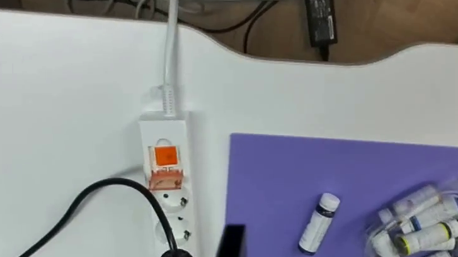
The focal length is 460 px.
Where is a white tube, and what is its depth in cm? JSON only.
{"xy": [320, 223], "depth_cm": 55.8}
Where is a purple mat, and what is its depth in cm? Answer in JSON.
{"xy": [285, 176], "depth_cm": 54.7}
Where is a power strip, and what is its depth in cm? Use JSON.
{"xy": [178, 212], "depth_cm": 51.8}
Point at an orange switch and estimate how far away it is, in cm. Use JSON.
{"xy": [166, 156], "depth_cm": 48.1}
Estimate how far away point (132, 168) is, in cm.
52.0
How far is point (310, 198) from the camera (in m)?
0.56
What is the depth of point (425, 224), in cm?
57.2
